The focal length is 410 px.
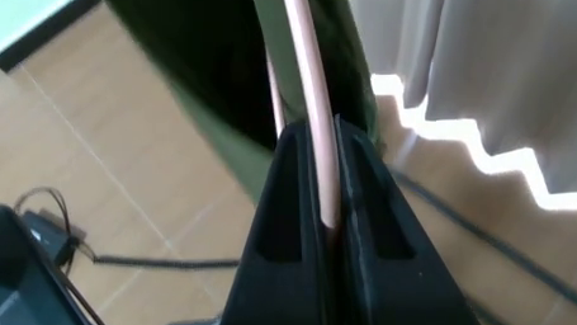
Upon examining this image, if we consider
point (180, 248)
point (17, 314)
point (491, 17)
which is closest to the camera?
point (17, 314)

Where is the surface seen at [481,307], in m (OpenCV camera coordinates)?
(0.443, 0.333, 0.948)

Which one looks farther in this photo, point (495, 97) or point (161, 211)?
point (161, 211)

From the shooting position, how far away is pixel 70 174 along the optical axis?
53.22 inches

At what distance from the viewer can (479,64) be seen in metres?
0.87

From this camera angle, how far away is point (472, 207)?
103.6 centimetres

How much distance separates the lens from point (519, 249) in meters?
0.97

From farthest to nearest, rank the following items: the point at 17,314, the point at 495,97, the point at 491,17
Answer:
the point at 495,97, the point at 491,17, the point at 17,314

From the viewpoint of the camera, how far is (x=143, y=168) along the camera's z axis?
130.5 cm

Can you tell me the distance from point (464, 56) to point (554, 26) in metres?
0.20

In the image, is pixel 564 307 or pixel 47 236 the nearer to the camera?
pixel 564 307

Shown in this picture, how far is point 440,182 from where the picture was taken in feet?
3.54

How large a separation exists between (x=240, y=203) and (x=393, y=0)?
672 millimetres

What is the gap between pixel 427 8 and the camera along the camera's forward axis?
0.85 meters

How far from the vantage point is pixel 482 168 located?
3.507ft

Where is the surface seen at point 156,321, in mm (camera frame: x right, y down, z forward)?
(-346, 420, 1102)

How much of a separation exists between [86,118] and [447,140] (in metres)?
1.17

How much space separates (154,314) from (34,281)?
740 millimetres

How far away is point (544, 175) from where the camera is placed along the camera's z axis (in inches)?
40.01

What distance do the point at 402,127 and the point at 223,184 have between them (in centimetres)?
54.2

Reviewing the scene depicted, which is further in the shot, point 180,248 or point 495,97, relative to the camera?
point 180,248

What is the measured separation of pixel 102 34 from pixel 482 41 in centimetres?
135.9

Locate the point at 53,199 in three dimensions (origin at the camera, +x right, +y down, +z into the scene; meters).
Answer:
(-0.747, 0.120, 1.325)
